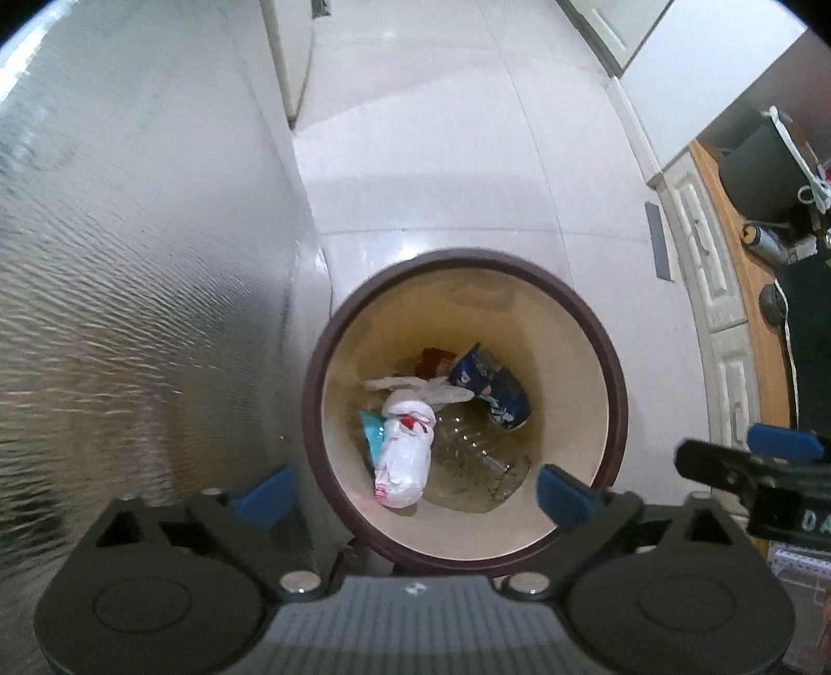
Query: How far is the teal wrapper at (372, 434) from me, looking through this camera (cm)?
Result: 38.4 centimetres
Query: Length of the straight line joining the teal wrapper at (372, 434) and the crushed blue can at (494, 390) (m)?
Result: 0.140 metres
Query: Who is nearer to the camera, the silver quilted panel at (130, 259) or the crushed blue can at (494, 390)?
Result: the silver quilted panel
